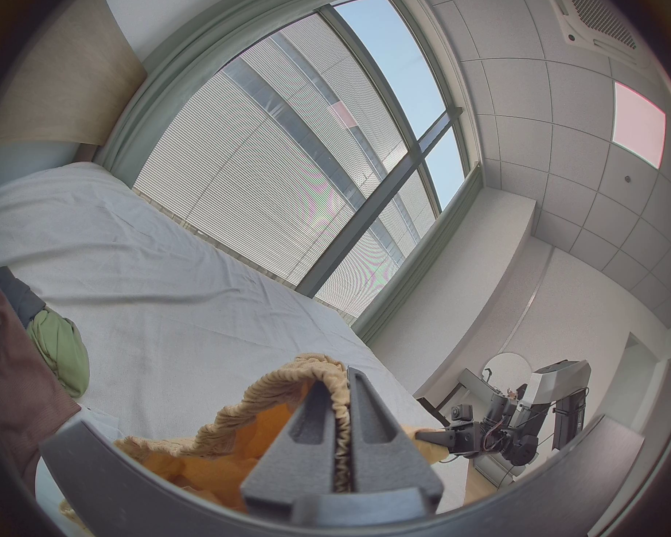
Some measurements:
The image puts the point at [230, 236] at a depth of 1.1 m.
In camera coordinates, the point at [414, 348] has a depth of 1.8 m.
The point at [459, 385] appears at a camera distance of 1.8 m.
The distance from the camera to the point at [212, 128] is 0.8 m.
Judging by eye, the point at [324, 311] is 1.4 m from the camera.
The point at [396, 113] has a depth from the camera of 1.3 m.
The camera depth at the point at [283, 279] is 1.4 m.
